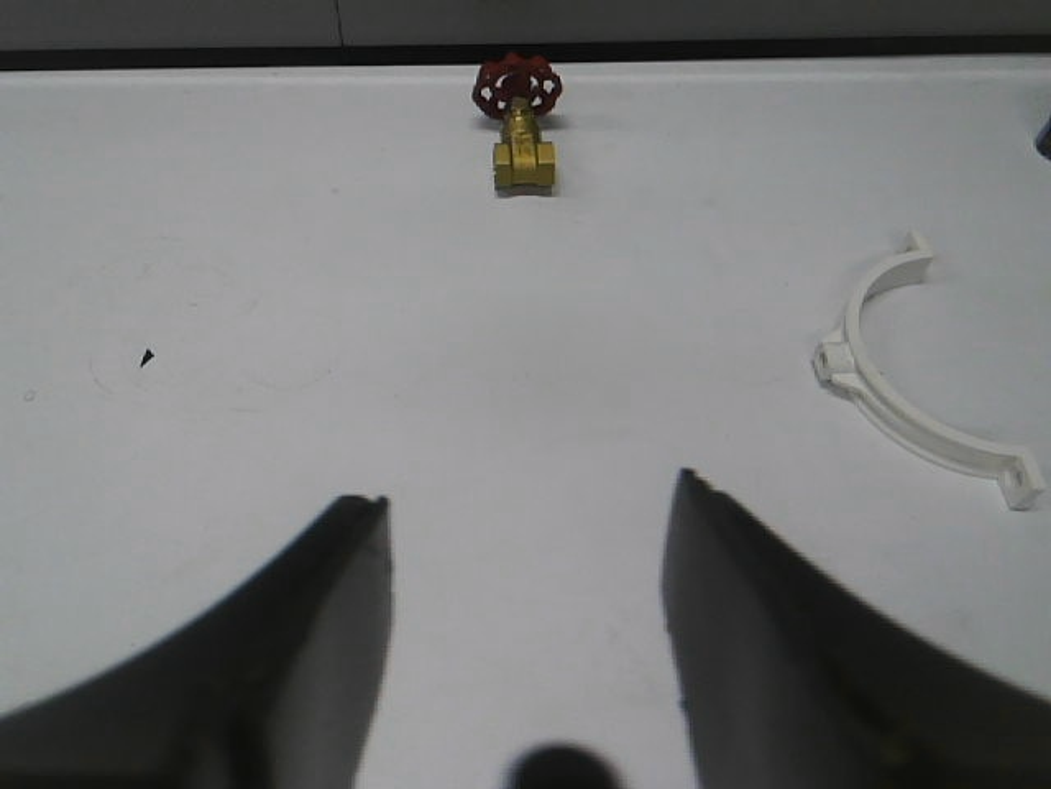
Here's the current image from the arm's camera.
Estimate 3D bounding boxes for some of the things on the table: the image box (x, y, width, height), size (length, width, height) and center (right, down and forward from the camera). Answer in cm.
1. white curved plastic part: [813, 232, 231, 278], [14.3, 7.7, 1.6], [17.6, -1.2, 38.2] cm

